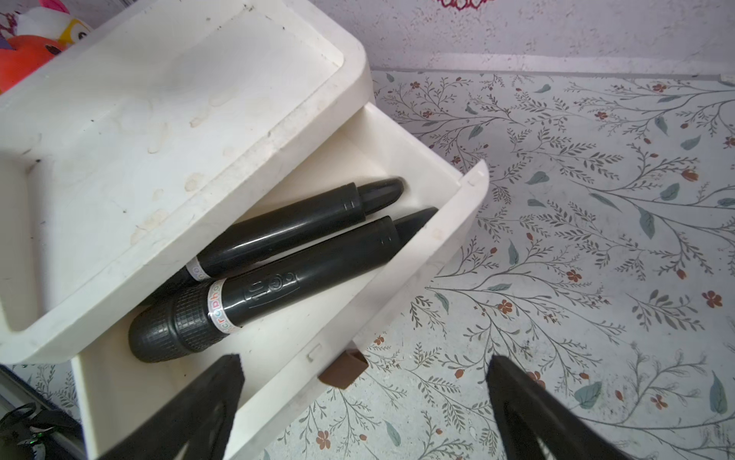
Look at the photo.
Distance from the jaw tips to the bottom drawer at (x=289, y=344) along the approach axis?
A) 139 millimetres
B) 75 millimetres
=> B
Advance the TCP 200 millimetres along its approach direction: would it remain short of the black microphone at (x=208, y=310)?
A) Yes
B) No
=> B
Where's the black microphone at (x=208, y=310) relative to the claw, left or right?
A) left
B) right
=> A
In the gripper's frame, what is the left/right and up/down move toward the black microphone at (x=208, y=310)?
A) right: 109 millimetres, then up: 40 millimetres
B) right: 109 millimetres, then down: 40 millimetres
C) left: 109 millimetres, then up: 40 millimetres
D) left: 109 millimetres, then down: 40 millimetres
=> D
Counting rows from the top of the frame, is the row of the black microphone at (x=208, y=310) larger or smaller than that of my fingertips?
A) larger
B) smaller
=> B
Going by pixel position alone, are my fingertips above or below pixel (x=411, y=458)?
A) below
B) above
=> B
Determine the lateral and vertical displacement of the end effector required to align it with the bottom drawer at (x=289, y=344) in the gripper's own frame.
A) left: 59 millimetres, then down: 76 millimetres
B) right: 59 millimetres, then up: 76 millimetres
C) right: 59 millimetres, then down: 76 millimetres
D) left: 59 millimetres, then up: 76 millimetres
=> A
